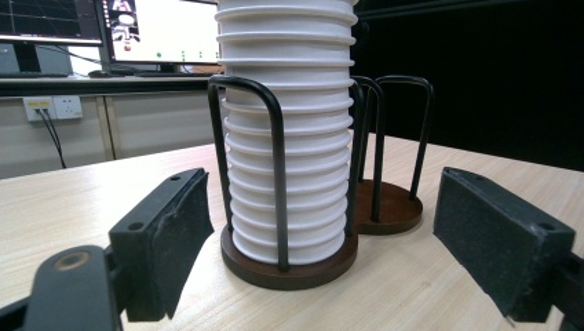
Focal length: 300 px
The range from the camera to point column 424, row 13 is 1.06 meters.
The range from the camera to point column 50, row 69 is 1.49 meters.
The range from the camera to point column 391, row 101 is 1.20 meters.
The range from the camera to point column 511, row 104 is 0.85 meters.
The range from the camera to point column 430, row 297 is 0.19 meters.
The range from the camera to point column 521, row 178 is 0.39 meters.
